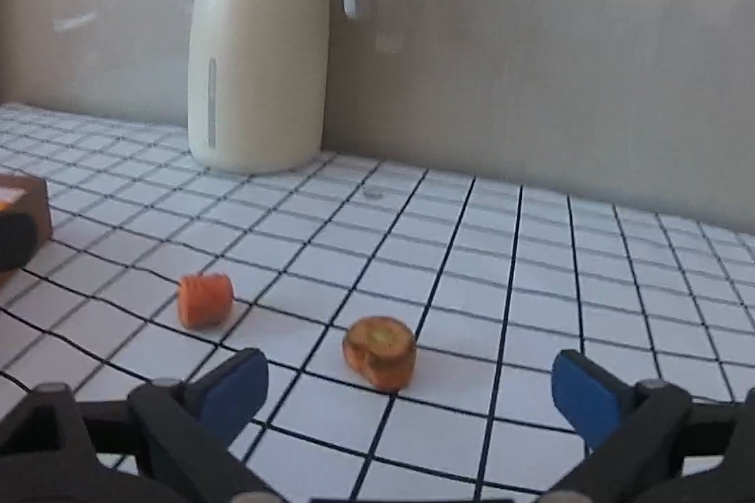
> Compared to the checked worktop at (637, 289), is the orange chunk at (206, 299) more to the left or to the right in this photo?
left
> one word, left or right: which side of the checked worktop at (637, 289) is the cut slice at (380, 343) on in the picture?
left
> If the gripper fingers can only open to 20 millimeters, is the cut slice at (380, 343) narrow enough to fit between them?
no
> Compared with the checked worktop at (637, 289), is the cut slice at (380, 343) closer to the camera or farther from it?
closer
